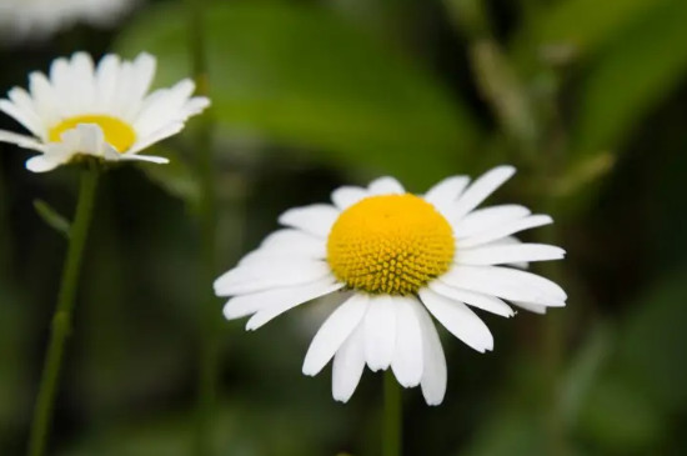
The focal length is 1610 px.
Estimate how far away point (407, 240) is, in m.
0.207
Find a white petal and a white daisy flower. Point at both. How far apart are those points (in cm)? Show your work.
White petal: at (506, 284), depth ~ 20.0 cm
White daisy flower: at (395, 276), depth ~ 20.5 cm
Gap in the image plane ~ 1.4 cm
Depth gap = 20.5 - 20.0 = 0.5 cm
Distance = sqrt(gap in the image plane**2 + depth gap**2) = sqrt(1.4**2 + 0.5**2) = 1.5 cm
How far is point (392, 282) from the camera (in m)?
0.204
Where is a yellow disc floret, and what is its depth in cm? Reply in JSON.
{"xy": [390, 245], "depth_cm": 20.7}
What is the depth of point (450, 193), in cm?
22.8
